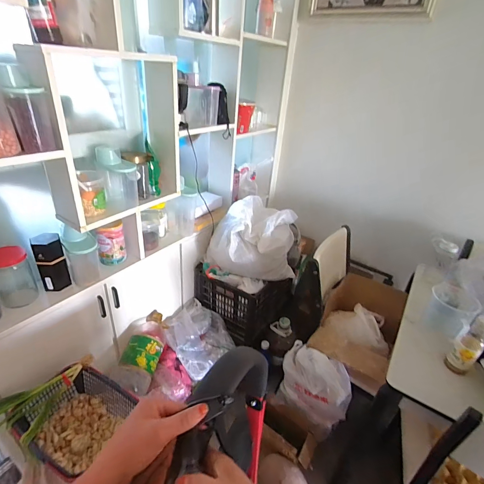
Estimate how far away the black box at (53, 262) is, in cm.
98.2
